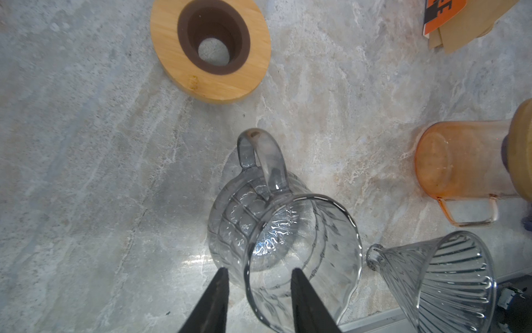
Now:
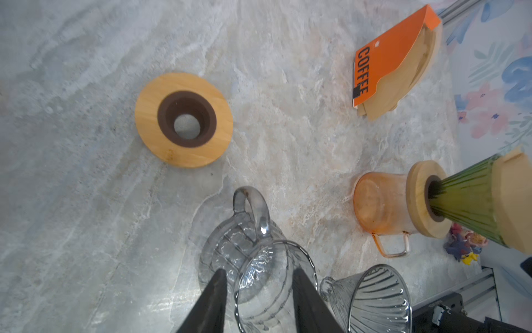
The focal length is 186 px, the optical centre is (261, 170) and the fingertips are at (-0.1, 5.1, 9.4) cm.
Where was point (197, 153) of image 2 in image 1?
[227, 82]
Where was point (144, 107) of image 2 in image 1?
[162, 19]
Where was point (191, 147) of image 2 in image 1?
[219, 75]
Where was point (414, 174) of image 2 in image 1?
[526, 113]
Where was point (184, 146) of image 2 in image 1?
[211, 72]
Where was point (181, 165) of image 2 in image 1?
[209, 97]
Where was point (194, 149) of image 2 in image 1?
[223, 77]
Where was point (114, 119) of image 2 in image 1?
[128, 41]
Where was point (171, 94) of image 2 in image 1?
[193, 1]
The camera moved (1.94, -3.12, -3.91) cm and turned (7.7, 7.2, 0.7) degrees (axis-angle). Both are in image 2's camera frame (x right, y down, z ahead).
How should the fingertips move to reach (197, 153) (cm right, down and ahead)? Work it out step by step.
Match in image 1: (227, 82)
Lens distortion: small, but non-square pixels can throw off triangulation
Depth ≈ 20.5 cm
Right of the camera = (x − centre x) × depth / focal length = (197 − 261) × 20.5 / 186 = -7.1 cm
Down from the camera = (y − centre y) × depth / focal length = (153 − 170) × 20.5 / 186 = -1.9 cm
Offset = (right, down, depth) − fingertips = (-7.1, -1.9, 20.5) − (-0.1, 5.1, 9.4) = (-7.0, -7.0, 11.1) cm
Would closing now pinch that exact spot? no
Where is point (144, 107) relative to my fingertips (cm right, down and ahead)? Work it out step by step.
Match in image 1: (162, 19)
Lens distortion: small
Corrected for the turn = (162, 19) rotated by (-7.7, -7.2, -0.7) degrees = (140, 49)
Shift in y = 49 − 107 = -58 px
Pixels from centre = 49 − 170 = -121 px
Depth = (focal length × move down − pixels from centre × move ahead) / shift = (186 × (-3.12) − (-121) × (-3.91)) / (-58) = (-580.32 − 473.11) / (-58) = -1053.43 / (-58) = 18.2 cm
Right of the camera ≈ -11.5 cm
Down from the camera ≈ -5.7 cm
Offset = (right, down, depth) − fingertips = (-11.5, -5.7, 18.2) − (-0.1, 5.1, 9.4) = (-11.4, -10.8, 8.8) cm
Would closing now pinch that exact spot? no
